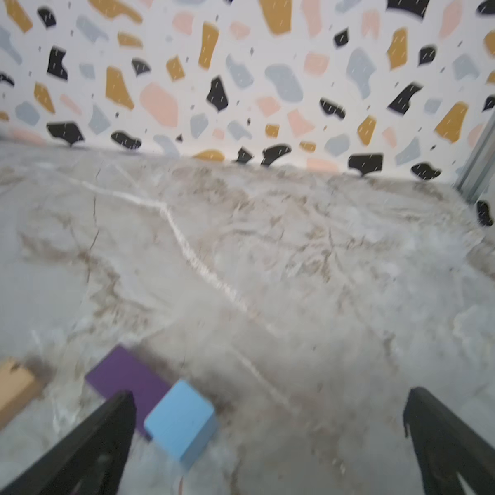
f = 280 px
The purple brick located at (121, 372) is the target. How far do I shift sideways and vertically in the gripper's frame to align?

10.5 centimeters left; 7.0 centimeters down.

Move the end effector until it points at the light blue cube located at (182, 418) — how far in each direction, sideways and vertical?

5.3 centimeters left; 6.8 centimeters down.

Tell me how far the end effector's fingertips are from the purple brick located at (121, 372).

14.5 centimeters.

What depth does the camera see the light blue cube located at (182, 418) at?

16.1 centimeters.

